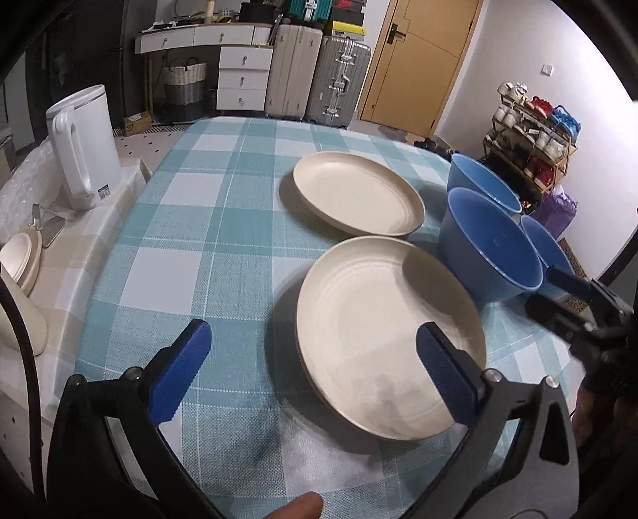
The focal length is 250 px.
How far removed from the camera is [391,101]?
1.99 metres

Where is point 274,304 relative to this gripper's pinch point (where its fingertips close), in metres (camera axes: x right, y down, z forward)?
(-0.033, 0.014, 0.082)

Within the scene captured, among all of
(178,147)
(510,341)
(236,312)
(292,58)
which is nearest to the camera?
(236,312)

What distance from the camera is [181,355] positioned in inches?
3.01

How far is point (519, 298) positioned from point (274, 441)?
405 mm

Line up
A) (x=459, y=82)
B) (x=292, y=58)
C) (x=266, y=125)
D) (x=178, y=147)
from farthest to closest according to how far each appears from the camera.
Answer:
(x=459, y=82), (x=292, y=58), (x=266, y=125), (x=178, y=147)

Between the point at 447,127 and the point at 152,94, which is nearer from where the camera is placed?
the point at 152,94

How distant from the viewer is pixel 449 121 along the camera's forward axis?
81.83 inches

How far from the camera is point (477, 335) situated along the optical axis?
0.659 feet

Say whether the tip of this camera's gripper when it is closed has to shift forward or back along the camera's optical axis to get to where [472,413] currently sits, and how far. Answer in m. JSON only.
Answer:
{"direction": "back", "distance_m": 0.078}

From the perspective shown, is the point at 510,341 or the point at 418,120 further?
the point at 418,120

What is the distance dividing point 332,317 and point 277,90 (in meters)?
1.68

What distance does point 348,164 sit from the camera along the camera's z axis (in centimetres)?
39.5

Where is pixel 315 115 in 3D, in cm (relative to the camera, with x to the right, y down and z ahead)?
(2.2, -95.9, 158.5)

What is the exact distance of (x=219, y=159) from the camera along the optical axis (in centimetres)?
35.4

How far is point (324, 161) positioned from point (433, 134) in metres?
2.60

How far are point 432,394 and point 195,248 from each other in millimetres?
269

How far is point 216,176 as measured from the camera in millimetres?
324

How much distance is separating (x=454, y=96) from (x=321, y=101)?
1622mm

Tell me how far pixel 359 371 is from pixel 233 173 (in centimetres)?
30.3

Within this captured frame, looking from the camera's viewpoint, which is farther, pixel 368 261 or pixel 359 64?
pixel 359 64

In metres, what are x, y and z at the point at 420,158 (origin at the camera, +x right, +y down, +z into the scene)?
(0.274, -0.230, 0.548)

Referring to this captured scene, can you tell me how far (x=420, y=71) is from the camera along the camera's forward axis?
172.5 centimetres

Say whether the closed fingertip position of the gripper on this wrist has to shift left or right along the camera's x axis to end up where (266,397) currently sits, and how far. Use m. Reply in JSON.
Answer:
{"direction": "left", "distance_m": 0.034}

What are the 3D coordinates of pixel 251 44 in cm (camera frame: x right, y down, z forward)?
(-39.3, -132.5, 113.3)

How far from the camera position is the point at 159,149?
1146mm

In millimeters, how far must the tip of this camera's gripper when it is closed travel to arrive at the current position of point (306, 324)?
58
